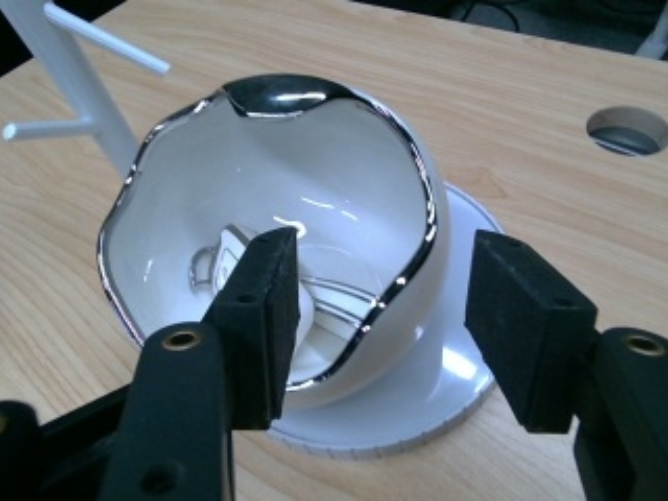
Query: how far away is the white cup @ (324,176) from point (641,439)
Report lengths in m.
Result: approx 0.180 m
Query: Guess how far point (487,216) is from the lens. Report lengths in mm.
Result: Depth: 247 mm.
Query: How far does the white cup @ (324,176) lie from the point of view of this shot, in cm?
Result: 21.9 cm, roughly.
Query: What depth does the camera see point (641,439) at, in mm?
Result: The camera is 54 mm from point (641,439).
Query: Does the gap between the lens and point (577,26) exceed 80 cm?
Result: Yes
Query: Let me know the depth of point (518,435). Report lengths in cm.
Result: About 19.2 cm.
